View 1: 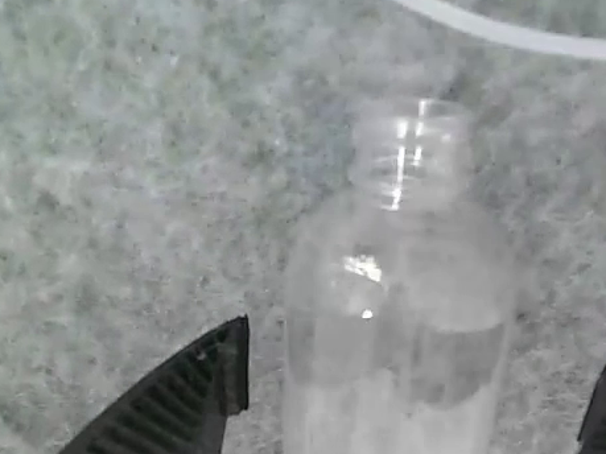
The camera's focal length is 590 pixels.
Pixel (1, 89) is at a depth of 12.0 cm.
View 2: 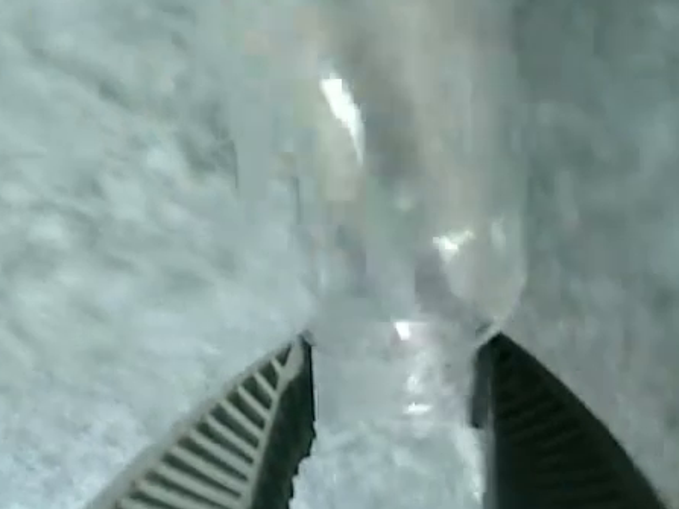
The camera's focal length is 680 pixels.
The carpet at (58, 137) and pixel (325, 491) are 9.6 cm apart.
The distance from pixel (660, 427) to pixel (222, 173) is 10.7 cm.
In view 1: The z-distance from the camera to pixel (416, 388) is 12.9 cm.
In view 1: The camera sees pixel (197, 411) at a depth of 10.3 cm.
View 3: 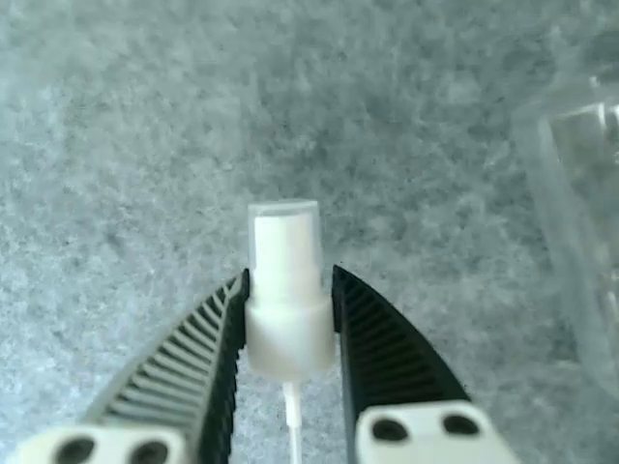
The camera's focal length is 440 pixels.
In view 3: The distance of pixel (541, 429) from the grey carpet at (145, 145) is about 17.5 cm.
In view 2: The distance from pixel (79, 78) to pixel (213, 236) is 3.9 cm.
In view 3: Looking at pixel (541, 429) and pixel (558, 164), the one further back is pixel (541, 429).
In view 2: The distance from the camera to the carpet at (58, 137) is 14.4 cm.
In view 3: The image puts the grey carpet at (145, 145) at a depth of 15.4 cm.
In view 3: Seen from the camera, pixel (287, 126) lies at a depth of 14.5 cm.
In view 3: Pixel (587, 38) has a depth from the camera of 12.6 cm.
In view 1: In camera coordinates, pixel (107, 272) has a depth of 13.2 cm.
